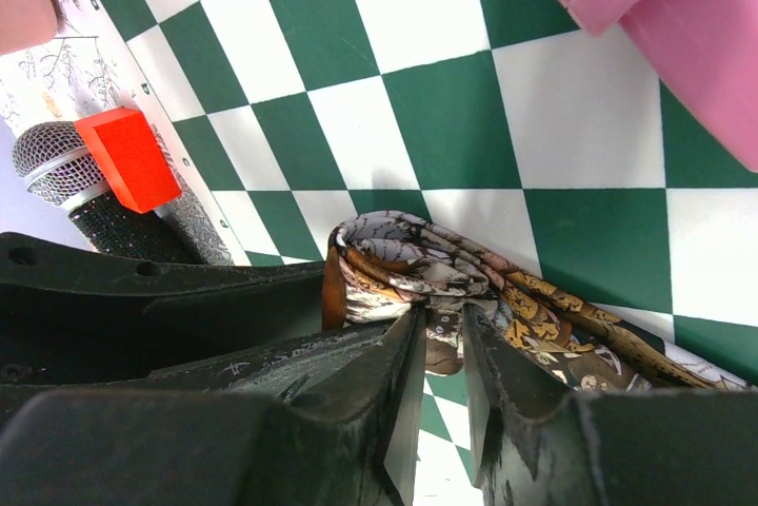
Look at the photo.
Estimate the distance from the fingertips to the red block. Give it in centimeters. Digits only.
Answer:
20.4
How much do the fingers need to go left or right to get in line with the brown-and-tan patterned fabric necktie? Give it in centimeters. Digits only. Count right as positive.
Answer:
-1.2
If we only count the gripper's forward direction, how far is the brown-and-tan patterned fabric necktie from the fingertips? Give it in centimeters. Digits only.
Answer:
0.7
